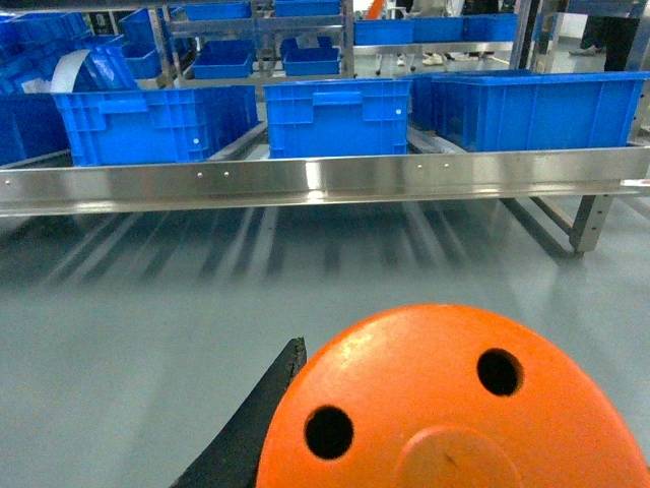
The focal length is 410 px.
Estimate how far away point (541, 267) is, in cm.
114.4
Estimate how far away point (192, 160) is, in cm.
95.1
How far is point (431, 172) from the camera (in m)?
0.88
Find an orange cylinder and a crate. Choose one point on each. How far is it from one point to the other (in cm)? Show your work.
Orange cylinder: pixel (428, 395), depth ~ 6.9 cm
Crate: pixel (346, 117), depth ~ 88.6 cm
Offset across the image ~ 32.1 cm
Depth offset = 88.6 - 6.9 = 81.7 cm
Total distance = sqrt(offset across the image**2 + depth offset**2) = sqrt(32.1**2 + 81.7**2) = 87.8 cm
